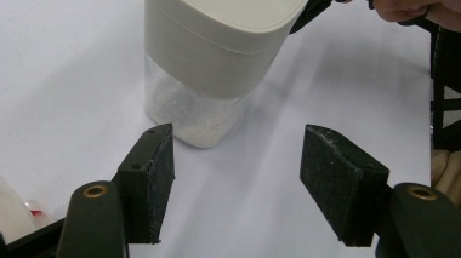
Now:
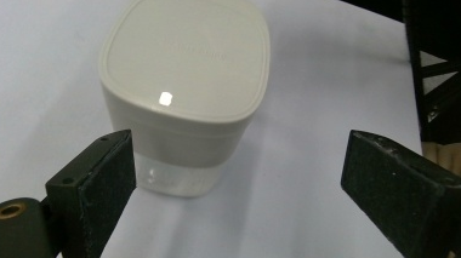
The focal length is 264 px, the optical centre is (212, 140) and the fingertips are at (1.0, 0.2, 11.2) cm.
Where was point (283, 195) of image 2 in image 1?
[292, 161]
